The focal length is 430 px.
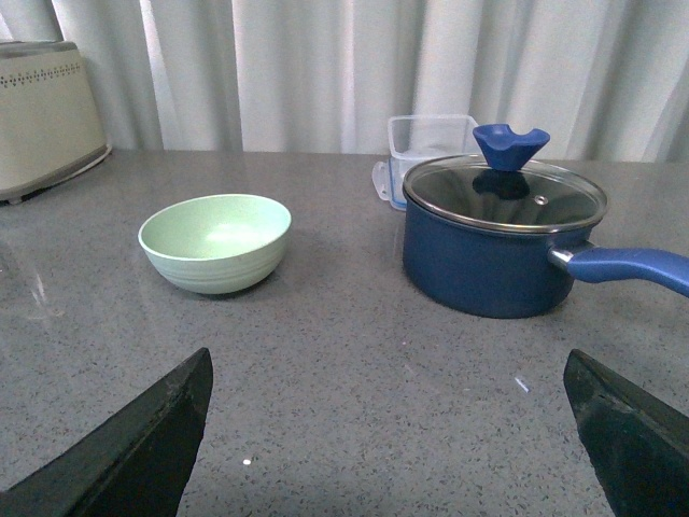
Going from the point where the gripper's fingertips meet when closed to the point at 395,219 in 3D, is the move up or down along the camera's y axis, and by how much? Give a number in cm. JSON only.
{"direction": "up", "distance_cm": 7.8}

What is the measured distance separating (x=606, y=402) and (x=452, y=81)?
695mm

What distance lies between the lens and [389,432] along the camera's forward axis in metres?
0.263

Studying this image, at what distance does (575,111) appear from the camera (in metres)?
0.708

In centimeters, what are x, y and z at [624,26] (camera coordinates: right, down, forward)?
(44.3, -37.6, 67.2)

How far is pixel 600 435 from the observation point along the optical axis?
0.087 meters

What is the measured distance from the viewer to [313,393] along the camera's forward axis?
0.953 feet

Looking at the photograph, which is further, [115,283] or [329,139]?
[329,139]

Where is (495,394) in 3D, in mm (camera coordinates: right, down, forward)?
(102, 89, 289)

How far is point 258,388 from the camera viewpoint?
0.295 meters

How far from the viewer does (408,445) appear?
0.255 metres

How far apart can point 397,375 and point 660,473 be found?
236 mm

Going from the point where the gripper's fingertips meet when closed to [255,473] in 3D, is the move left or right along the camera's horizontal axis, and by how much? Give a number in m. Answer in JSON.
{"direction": "left", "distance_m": 0.058}

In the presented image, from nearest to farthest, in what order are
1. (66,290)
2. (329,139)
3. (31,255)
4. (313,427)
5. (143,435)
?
(143,435)
(313,427)
(66,290)
(31,255)
(329,139)

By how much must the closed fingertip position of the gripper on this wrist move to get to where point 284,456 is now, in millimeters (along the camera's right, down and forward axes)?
(-43, 90, 149)

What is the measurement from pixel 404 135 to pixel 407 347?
1.624 feet

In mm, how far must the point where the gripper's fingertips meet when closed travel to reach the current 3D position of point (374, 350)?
232

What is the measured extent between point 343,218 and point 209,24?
42.9 centimetres

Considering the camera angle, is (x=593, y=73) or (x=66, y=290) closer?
(x=66, y=290)

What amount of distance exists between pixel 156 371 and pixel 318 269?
178 mm

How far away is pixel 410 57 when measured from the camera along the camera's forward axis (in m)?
0.702

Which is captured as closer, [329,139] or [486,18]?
[486,18]

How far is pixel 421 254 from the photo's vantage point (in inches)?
14.74

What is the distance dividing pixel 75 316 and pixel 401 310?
11.05 inches

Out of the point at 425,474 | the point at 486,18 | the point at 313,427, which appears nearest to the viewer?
the point at 425,474

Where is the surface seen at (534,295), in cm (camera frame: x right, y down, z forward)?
(15.3, 2.6, 34.5)

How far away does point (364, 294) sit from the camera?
392 millimetres
